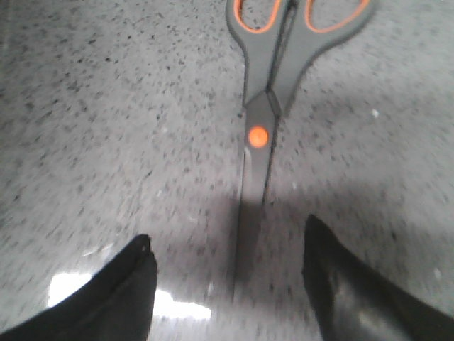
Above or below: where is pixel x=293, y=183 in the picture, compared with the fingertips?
Above.
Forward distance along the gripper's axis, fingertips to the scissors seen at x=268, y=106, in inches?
3.2in.
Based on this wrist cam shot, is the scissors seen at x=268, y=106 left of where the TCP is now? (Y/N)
N.
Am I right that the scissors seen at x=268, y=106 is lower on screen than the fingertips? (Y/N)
N.
